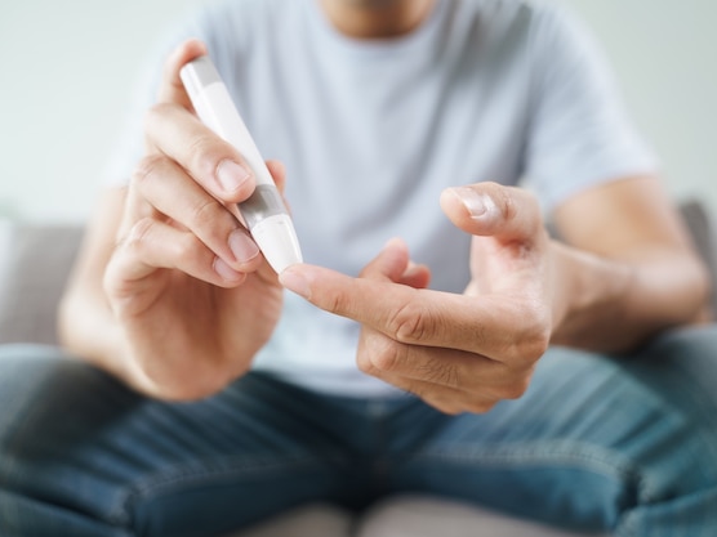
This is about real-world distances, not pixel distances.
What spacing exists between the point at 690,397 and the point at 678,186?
68 cm

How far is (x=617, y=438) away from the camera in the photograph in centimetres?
46

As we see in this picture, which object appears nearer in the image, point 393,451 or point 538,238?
point 538,238

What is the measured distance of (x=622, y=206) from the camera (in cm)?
59

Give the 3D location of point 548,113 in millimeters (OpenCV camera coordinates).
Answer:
(166, -135, 610)

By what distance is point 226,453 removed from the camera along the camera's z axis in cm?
51

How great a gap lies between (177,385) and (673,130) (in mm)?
873

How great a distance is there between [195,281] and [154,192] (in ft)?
0.28

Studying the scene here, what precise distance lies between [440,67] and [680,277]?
10.3 inches

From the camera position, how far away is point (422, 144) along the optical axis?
576 mm

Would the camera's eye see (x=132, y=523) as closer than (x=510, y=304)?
No

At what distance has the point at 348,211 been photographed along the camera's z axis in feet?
1.82

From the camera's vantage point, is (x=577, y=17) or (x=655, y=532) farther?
(x=577, y=17)

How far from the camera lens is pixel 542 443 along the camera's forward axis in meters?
0.49

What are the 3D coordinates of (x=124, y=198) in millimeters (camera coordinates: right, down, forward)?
(-120, -36, 362)

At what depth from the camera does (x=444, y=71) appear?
1.98 feet

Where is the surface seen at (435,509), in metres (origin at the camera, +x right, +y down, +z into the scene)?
(0.06, 0.19, 0.54)

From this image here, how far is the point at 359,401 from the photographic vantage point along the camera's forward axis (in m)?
0.55

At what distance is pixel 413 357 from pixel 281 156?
299mm

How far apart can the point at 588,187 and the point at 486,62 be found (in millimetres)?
139

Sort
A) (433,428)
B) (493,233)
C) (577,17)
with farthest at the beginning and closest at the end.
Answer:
1. (577,17)
2. (433,428)
3. (493,233)

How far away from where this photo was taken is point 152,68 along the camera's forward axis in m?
0.57

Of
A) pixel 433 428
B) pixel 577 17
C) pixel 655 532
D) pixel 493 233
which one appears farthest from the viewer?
pixel 577 17
